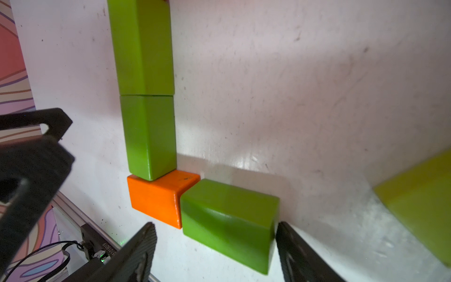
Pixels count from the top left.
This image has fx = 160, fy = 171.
finger-to-orange block at column 156, row 197 gap: 0.061 m
gripper tip distance to the green block at column 226, row 219: 0.008 m
